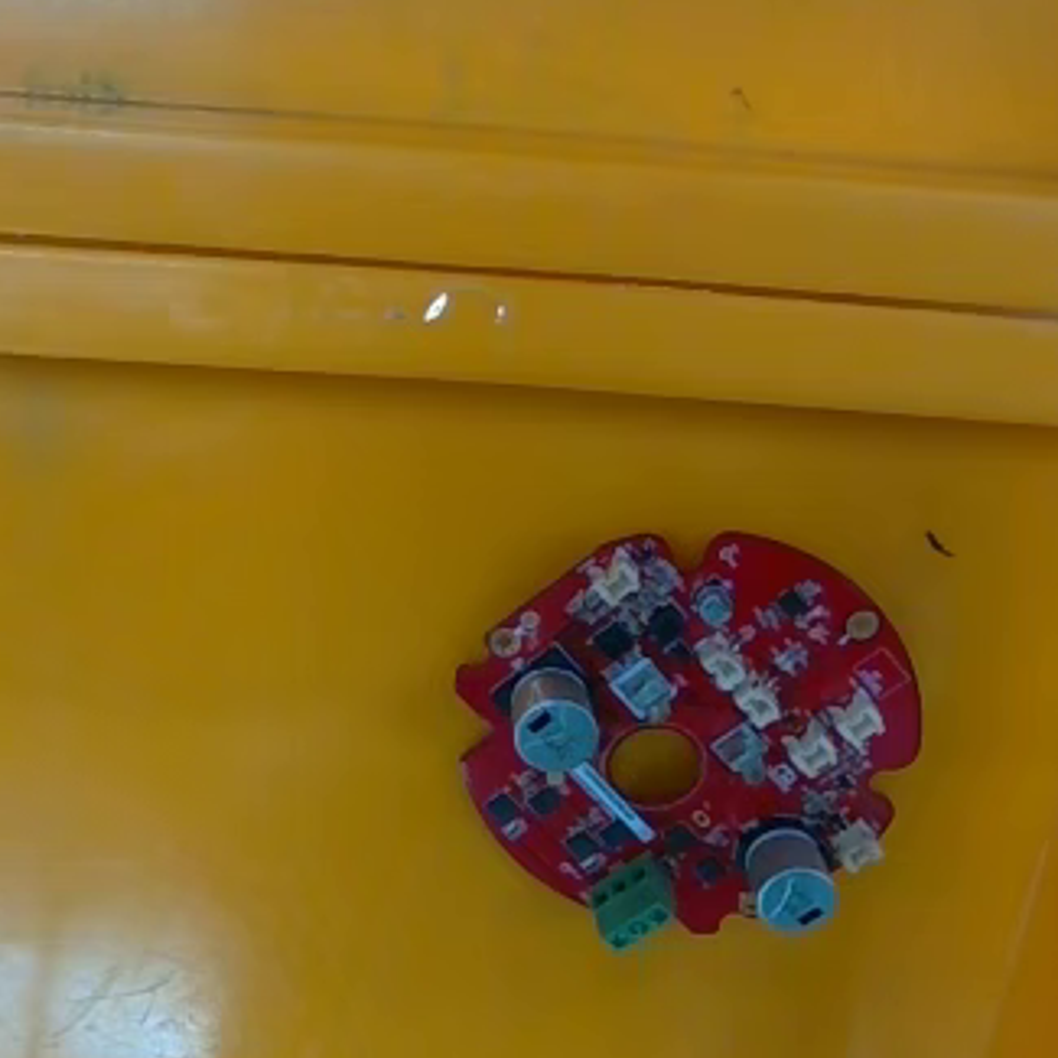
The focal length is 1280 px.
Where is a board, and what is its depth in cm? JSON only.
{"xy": [685, 730], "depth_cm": 26.0}
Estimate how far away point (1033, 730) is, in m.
0.275
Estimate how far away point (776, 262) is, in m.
0.178
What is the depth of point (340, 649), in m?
0.264
